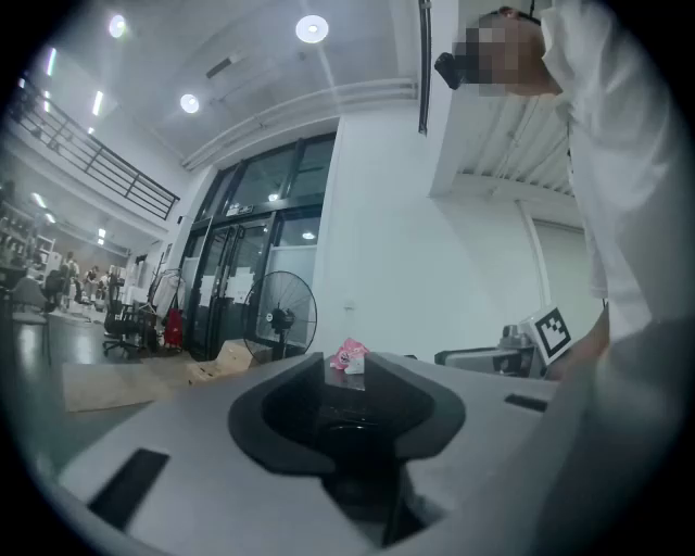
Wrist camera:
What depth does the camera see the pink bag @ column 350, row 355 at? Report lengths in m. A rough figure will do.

0.75 m from the camera.

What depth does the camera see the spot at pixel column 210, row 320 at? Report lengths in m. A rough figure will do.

2.10 m from the camera.

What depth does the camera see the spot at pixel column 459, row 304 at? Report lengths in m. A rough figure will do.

1.24 m from the camera.

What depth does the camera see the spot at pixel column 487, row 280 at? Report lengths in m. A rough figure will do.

1.23 m from the camera.

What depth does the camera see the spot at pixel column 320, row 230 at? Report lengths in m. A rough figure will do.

1.72 m from the camera.

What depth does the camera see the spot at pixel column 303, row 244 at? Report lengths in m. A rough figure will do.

2.20 m from the camera.

